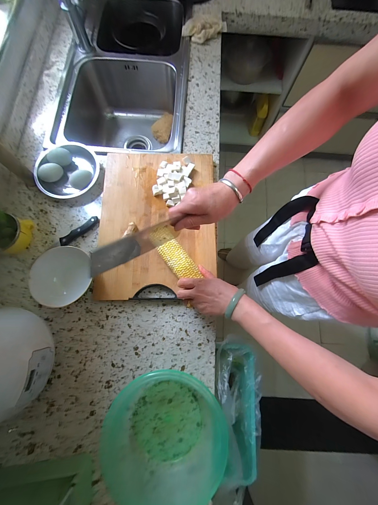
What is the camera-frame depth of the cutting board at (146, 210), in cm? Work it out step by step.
Opposite edges: (127, 153), (127, 300)
Physical size parallel to the image plane: about 38.3 cm
Size in the image = 300 - 153 = 147 px
Focal length: about 200 px
Distance from the camera = focal length * physical size / size in the image = 200 * 38.3 / 147 = 52.1 cm
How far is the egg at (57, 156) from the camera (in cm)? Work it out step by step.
Opposite edges: (46, 156), (72, 156)
Physical size parallel to the image plane: about 7.1 cm
Size in the image = 72 - 46 = 26 px
Distance from the camera = focal length * physical size / size in the image = 200 * 7.1 / 26 = 54.6 cm
